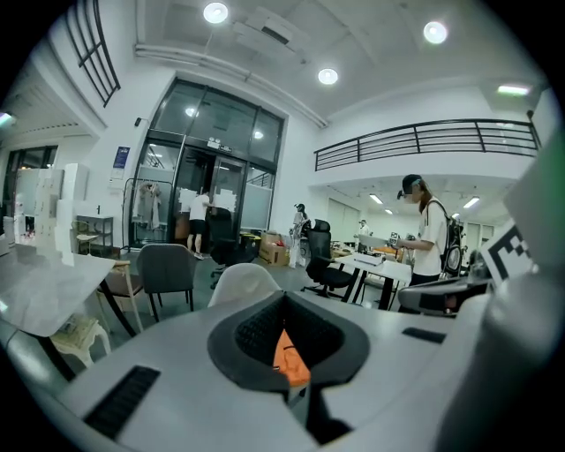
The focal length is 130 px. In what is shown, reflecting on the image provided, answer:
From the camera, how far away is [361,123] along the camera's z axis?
2.93 meters

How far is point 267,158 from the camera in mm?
3711

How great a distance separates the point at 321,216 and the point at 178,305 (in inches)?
183.24

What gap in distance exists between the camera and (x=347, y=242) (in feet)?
20.43

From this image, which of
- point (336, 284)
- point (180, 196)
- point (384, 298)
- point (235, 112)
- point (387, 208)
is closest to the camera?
point (384, 298)

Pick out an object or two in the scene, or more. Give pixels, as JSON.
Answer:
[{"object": "bag", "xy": [289, 358]}]

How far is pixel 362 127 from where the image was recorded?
291.4cm

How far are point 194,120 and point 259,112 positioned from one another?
197.6 cm

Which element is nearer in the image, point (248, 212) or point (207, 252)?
point (207, 252)

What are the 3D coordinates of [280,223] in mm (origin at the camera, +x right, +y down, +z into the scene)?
(-49, -77, 3732)

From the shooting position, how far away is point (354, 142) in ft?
10.28

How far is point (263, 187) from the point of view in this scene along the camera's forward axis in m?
3.73

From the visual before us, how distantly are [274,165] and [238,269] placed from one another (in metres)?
3.72

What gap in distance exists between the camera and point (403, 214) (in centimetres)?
436.3

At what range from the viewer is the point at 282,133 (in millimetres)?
3783

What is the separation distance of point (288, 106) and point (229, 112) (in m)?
1.92

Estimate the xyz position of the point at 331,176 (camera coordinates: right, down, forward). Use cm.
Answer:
(143.0, -146.2, 359.9)

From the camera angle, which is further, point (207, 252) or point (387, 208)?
point (387, 208)
